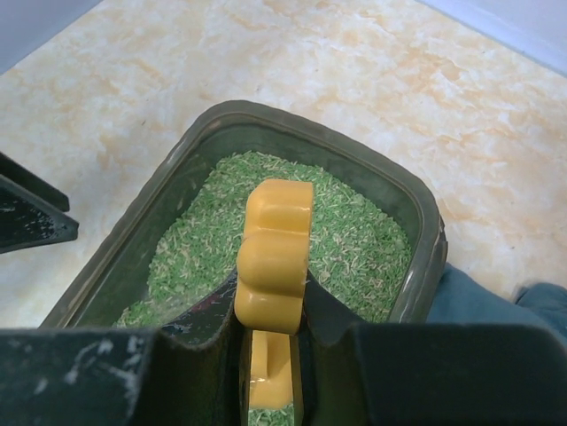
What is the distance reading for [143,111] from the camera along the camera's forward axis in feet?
1.42

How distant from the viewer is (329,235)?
31.8 centimetres

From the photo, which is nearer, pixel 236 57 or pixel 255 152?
pixel 255 152

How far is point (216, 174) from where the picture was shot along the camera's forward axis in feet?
1.22

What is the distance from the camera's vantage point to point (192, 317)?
8.3 centimetres

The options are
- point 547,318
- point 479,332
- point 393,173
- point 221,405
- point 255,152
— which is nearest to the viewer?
point 479,332

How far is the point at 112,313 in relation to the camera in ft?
1.04

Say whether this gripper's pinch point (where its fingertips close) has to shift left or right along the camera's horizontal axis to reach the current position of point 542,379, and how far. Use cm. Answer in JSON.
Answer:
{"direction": "right", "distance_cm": 2.7}

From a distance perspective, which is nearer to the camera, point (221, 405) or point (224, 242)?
point (221, 405)

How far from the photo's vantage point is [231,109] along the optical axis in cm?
29.6

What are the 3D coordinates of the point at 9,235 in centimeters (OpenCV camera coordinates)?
(-15.1, 1.1, 18.9)

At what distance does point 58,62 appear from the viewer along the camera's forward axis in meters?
0.47

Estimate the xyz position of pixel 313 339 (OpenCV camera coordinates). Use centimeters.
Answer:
(0.6, 2.4, 6.7)

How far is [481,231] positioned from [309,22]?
13.84 inches

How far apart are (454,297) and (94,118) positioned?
0.45 metres

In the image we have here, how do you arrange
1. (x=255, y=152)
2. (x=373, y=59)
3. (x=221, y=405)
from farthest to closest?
(x=373, y=59), (x=255, y=152), (x=221, y=405)

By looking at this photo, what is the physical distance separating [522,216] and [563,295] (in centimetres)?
9.0

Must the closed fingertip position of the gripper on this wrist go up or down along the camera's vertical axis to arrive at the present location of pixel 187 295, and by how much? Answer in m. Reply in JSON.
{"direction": "down", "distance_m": 0.057}

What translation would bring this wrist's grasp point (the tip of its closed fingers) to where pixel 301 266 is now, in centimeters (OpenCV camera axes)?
(0.8, -0.8, -6.6)

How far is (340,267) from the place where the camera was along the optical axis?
30.4 centimetres

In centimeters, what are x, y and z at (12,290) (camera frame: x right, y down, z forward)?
(-28.4, 7.8, 36.0)

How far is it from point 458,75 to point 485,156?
4.65 inches

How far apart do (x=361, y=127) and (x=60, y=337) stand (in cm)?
41.7

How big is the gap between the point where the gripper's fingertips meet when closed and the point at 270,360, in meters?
0.07

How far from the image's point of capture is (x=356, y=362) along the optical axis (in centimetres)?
3.8

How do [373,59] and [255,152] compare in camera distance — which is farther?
[373,59]

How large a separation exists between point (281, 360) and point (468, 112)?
382 mm
